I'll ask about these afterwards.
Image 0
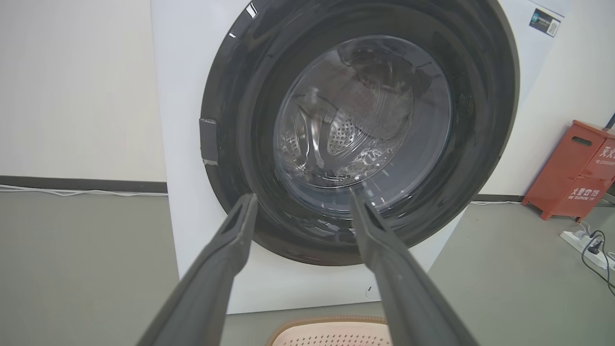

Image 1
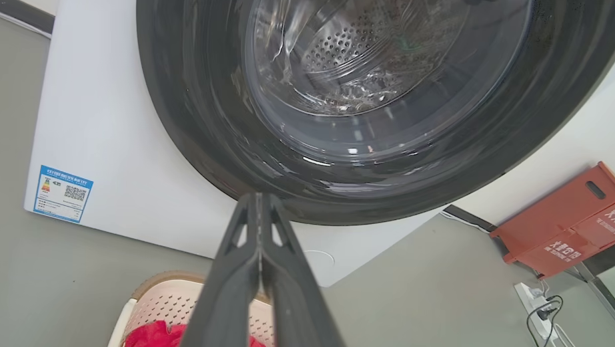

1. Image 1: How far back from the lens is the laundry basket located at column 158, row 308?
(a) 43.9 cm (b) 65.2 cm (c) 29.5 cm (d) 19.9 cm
a
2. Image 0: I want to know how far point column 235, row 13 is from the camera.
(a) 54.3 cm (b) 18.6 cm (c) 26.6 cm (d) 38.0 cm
c
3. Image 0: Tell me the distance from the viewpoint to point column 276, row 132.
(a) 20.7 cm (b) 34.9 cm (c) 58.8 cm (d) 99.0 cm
b
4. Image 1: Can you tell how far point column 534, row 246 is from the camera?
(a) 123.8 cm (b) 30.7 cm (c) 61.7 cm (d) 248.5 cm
a
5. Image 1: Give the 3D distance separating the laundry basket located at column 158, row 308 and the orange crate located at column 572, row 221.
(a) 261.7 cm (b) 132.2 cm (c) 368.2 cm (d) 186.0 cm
b
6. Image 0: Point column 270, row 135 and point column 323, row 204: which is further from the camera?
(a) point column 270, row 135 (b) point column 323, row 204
b
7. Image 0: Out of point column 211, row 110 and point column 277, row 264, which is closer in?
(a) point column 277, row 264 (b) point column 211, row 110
b
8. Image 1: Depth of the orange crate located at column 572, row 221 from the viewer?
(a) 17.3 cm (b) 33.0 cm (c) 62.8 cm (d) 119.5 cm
d
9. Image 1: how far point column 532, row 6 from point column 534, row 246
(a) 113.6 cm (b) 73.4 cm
a
